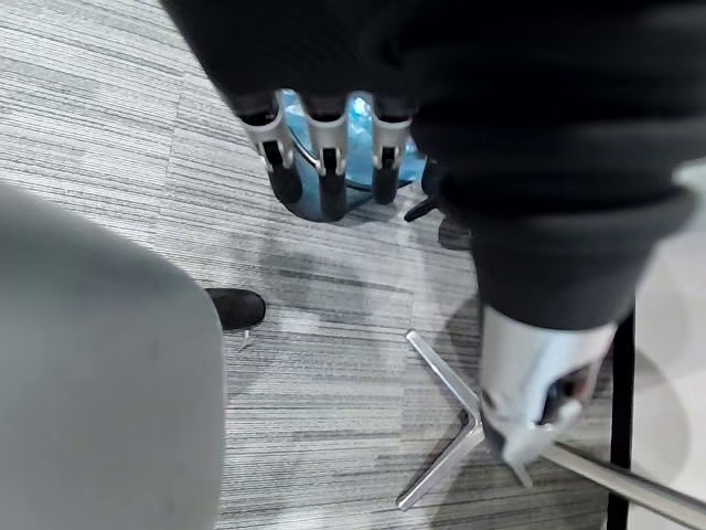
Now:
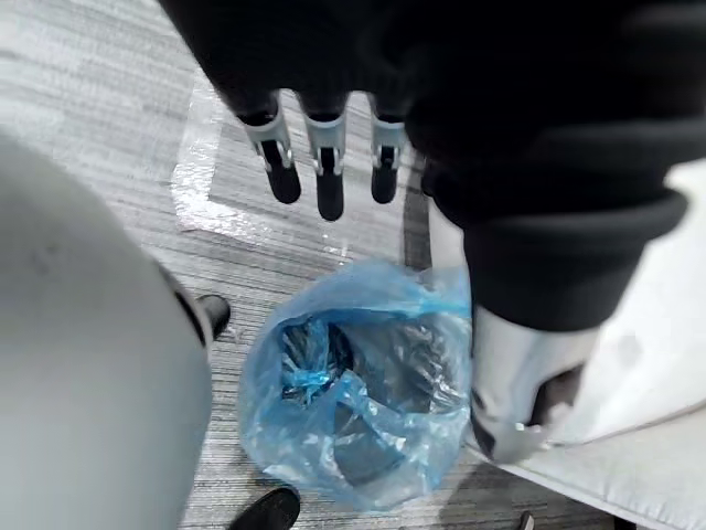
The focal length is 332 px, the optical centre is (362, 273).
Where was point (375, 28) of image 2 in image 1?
on the gripper
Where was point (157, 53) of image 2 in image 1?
out of view
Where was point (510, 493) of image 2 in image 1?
hidden
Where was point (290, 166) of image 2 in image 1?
on the gripper
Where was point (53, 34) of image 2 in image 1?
out of view
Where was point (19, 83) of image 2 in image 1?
out of view
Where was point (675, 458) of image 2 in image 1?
hidden
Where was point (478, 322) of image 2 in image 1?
on the gripper
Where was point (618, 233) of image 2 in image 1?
on the gripper
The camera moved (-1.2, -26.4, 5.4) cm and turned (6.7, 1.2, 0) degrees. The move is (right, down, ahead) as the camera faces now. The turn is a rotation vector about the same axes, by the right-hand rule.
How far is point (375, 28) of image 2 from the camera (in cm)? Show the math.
Same point in image 1: it moves with the camera, so can't triangulate
Estimated depth ≈ 5.5 cm
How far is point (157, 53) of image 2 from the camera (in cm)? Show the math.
Same point in image 1: out of view, so can't triangulate
Estimated depth ≈ 57.3 cm
